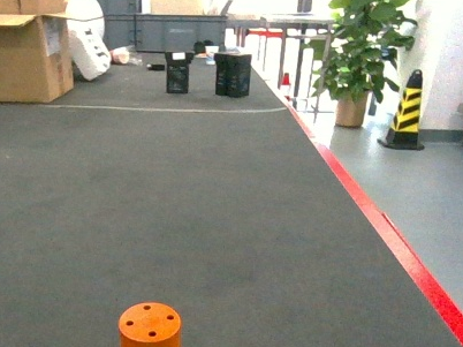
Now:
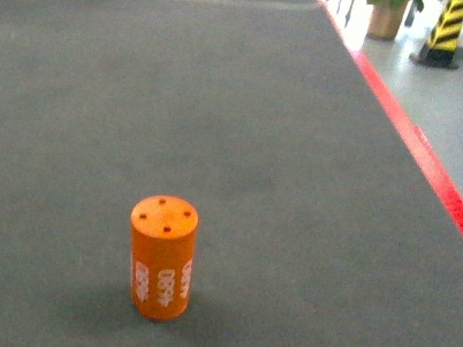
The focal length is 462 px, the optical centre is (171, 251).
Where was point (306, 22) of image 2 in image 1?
[275, 123]
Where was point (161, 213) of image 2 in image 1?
[146, 319]
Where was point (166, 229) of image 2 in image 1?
[152, 334]
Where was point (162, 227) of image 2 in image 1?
[148, 332]
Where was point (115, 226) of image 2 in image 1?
[106, 331]
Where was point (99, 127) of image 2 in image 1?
[88, 236]
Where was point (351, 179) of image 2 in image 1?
[327, 266]
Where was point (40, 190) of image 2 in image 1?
[35, 301]
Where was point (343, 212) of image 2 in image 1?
[322, 299]
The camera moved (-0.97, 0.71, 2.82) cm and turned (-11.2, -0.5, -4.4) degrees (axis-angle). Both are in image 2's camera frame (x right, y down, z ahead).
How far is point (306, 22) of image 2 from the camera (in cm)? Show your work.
In image 1: (275, 123)
Lens distortion: small
Corrected for the turn = (275, 123) rotated by (11.2, 0.5, 4.4) degrees = (301, 28)
Parallax in y = 28 - 22 = 6 px, too small to triangulate
Depth ≈ 108.4 cm
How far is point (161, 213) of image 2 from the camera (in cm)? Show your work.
In image 1: (146, 319)
Lens distortion: small
Corrected for the turn = (146, 319) rotated by (11.2, 0.5, 4.4) degrees = (149, 226)
Parallax in y = 226 - 213 = 13 px
Pixels from centre = 226 - 251 = -25 px
Depth = (focal length * move down - pixels from centre * move ahead) / parallax = (462 * 0.71 - (-25) * 2.82) / 13 = (328.02 - (-70.5)) / 13 = 398.52 / 13 = 30.7 cm
